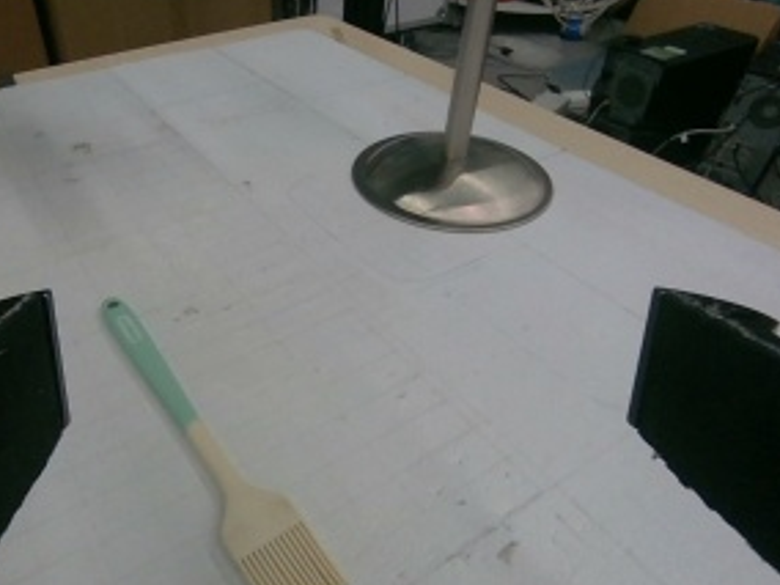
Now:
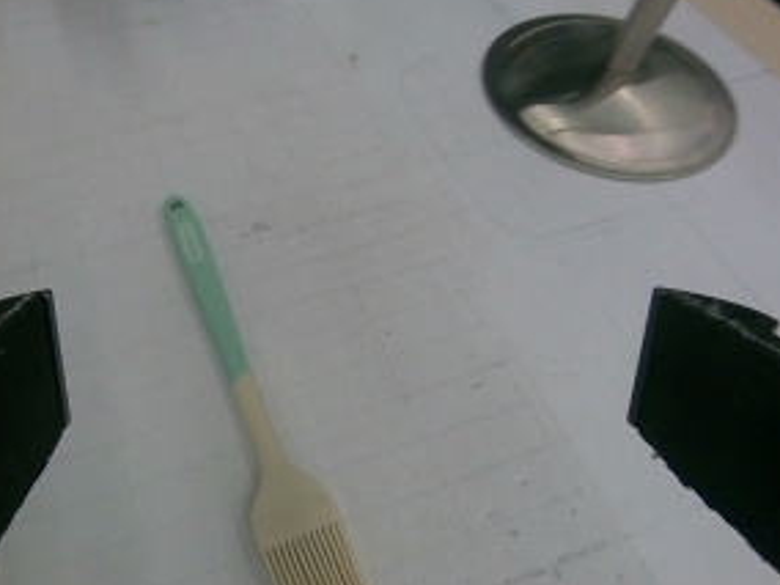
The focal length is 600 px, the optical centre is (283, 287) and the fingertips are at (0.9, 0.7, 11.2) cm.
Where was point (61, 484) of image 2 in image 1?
[34, 550]
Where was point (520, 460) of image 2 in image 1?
[452, 444]
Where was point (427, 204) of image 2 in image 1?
[329, 273]
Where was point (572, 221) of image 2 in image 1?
[450, 266]
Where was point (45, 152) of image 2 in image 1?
out of view
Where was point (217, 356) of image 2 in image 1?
[167, 413]
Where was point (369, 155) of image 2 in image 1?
[274, 246]
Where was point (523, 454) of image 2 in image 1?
[453, 439]
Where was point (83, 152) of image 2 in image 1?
[22, 280]
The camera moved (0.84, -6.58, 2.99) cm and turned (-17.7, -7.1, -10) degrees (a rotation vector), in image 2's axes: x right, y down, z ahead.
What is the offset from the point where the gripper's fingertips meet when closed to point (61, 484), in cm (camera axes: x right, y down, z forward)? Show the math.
Match in image 1: (34, 550)
Lens distortion: small
Without the rotation = (34, 550) rotated by (17.7, 7.1, 10) degrees = (109, 309)
Shift in y = 309 - 484 = -175 px
Pixels from centre = 309 - 287 = 22 px
Depth = (focal length * move down - pixels from centre * move ahead) / shift = (600 * (-6.58) - 22 * 2.99) / (-175) = (-3948 - 65.78) / (-175) = -4013.78 / (-175) = 22.9 cm
Right of the camera = (x - centre x) * depth / focal length = (61 - 283) * 22.9 / 600 = -8.5 cm
Down from the camera = (y - centre y) * depth / focal length = (484 - 287) * 22.9 / 600 = 7.5 cm
Offset = (right, down, depth) - fingertips = (-8.5, 7.5, 22.9) - (0.9, 0.7, 11.2) = (-9.4, 6.8, 11.7) cm
Is that point where the fingertips would close? no
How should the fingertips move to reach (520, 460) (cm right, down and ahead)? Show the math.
Match in image 1: (452, 444)
Lens distortion: small
Without the rotation = (452, 444) rotated by (17.7, 7.1, 10) degrees = (513, 292)
Shift in y = 292 - 460 = -168 px
Pixels from centre = 292 - 287 = 5 px
Depth = (focal length * move down - pixels from centre * move ahead) / shift = (600 * (-6.58) - 5 * 2.99) / (-168) = (-3948 - 14.95) / (-168) = -3962.95 / (-168) = 23.6 cm
Right of the camera = (x - centre x) * depth / focal length = (520 - 283) * 23.6 / 600 = 9.3 cm
Down from the camera = (y - centre y) * depth / focal length = (460 - 287) * 23.6 / 600 = 6.8 cm
Offset = (right, down, depth) - fingertips = (9.3, 6.8, 23.6) - (0.9, 0.7, 11.2) = (8.4, 6.1, 12.4) cm
Is that point where the fingertips would close? no
